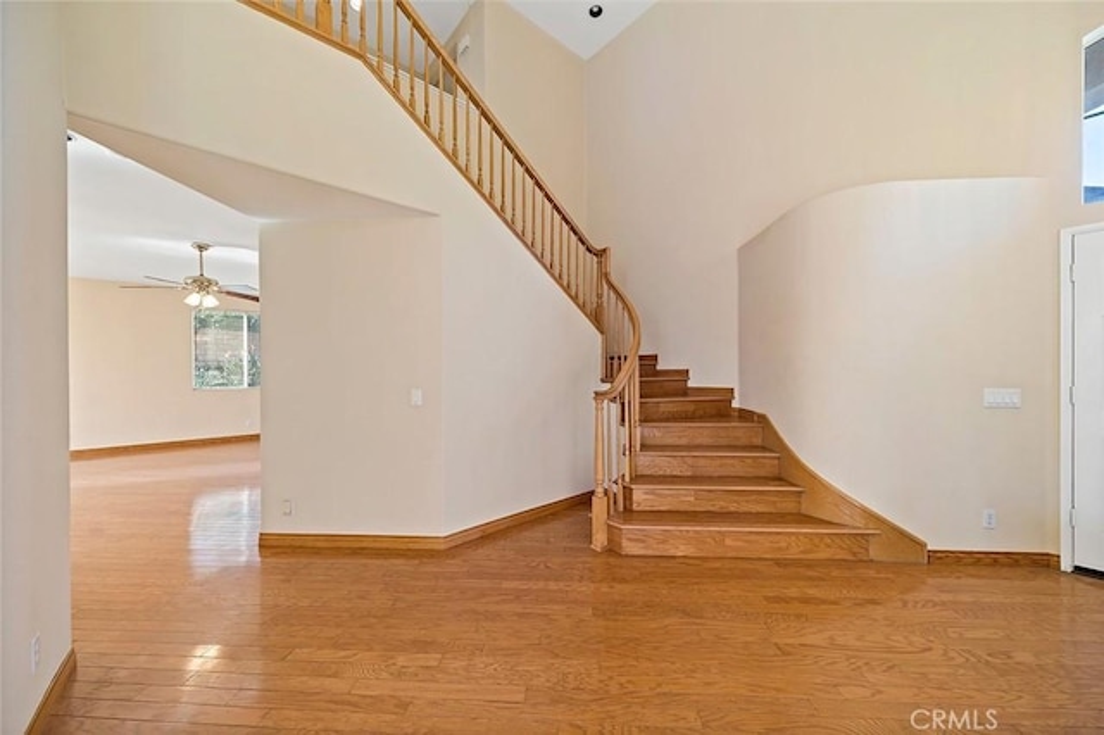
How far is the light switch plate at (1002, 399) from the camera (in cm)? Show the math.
Opposite edges: (982, 398), (1021, 398)
Actual size ≈ 24.4 cm
Size in the image = 1021 - 982 = 39 px
Focal length ≈ 520 px
Distance from the camera = focal length × actual size / size in the image = 520 × 24.4 / 39 = 325.3 cm
